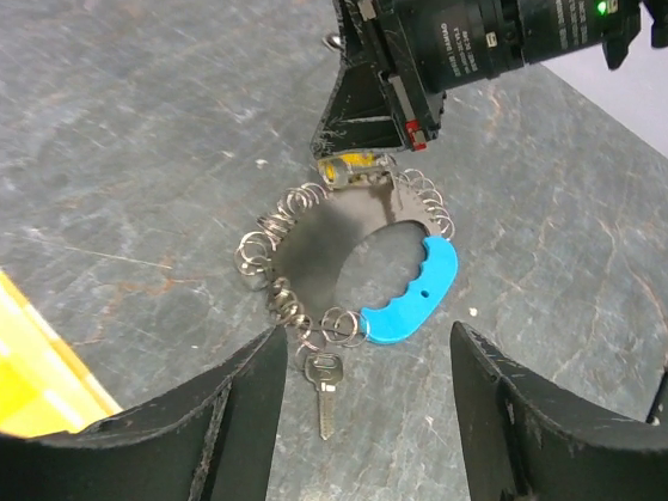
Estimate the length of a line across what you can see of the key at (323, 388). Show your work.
Actual span ≈ 5.2 cm
Edges: (323, 353), (323, 439)
Apparent span = 439 − 353 = 86 px
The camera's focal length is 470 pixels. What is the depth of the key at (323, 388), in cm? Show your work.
Depth = focal length × actual span ÷ apparent span = 470 × 5.2 ÷ 86 = 28.4 cm
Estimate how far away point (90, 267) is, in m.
0.275
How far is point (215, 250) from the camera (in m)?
0.311
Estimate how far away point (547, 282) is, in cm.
40.3
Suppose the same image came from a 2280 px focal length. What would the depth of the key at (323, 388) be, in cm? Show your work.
Depth = focal length × actual span ÷ apparent span = 2280 × 5.2 ÷ 86 = 137.9 cm
